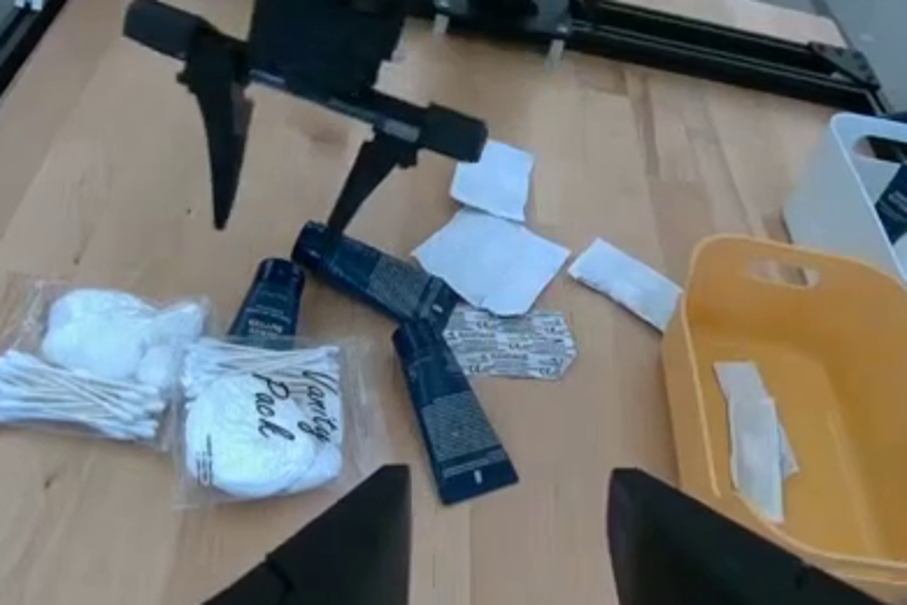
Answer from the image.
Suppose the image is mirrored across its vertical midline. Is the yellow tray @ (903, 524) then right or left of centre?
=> Left.
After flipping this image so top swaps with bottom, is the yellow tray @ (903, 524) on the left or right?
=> Right.
